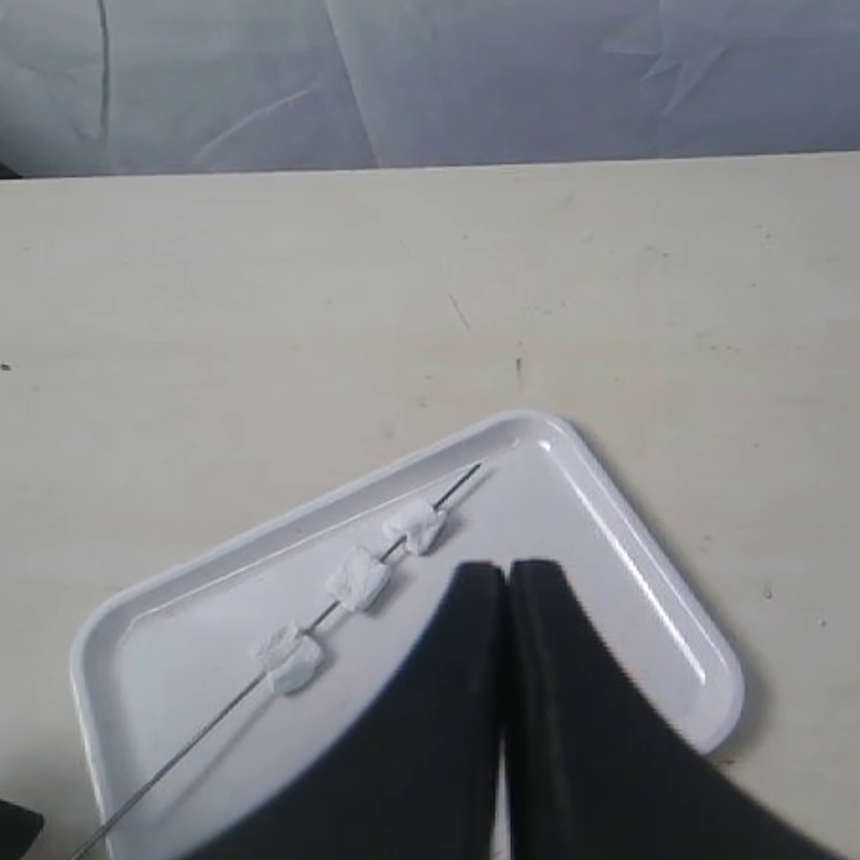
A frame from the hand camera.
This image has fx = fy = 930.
wrist image vertical delta from the tool axis to the thin metal skewer at pixel (x=131, y=802): 23.2 cm down
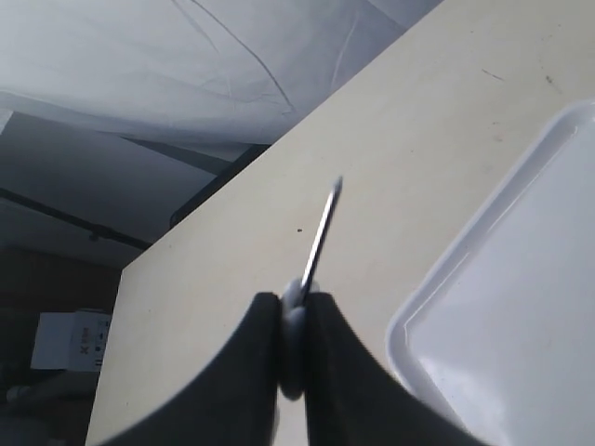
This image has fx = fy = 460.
wrist image vertical delta from the tool axis to the white tray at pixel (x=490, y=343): 14.0 cm down
